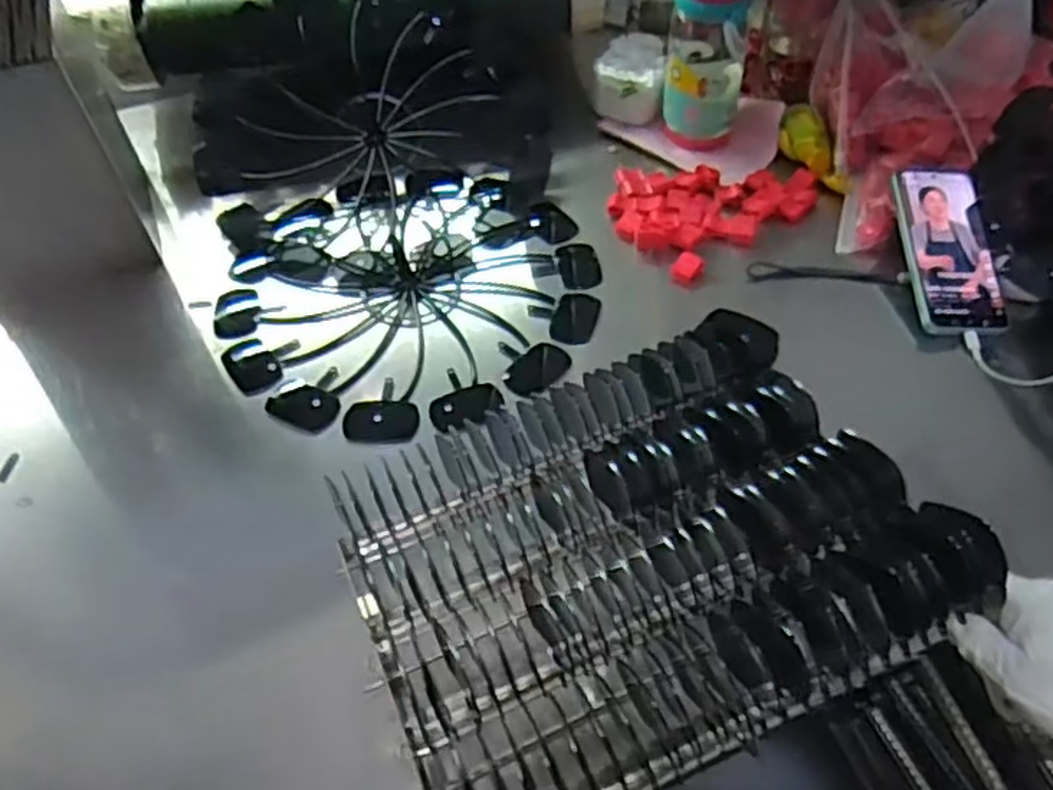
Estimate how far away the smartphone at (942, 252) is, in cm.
72.5
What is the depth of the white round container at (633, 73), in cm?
88.3
